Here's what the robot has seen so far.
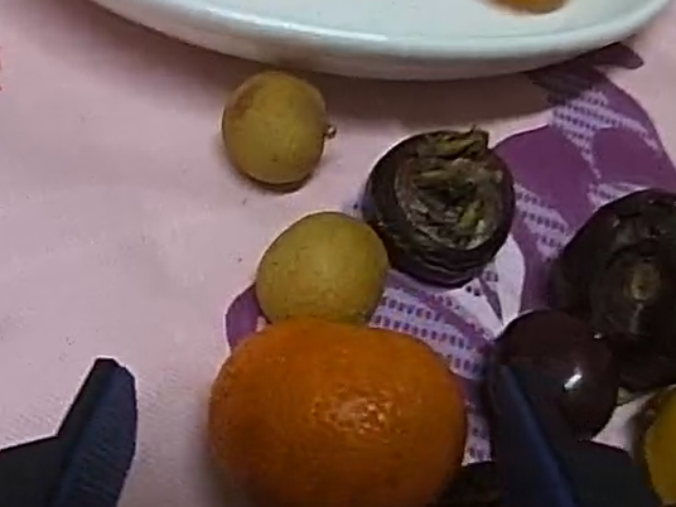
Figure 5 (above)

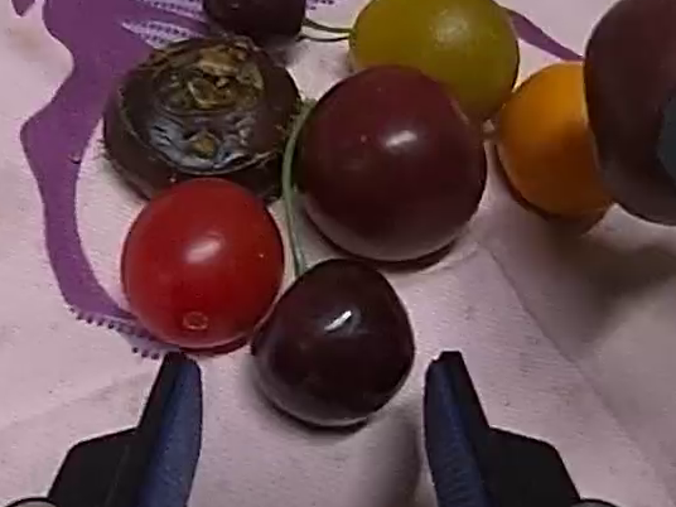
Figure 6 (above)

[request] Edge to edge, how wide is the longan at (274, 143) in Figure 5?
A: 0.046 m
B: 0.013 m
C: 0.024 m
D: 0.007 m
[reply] C
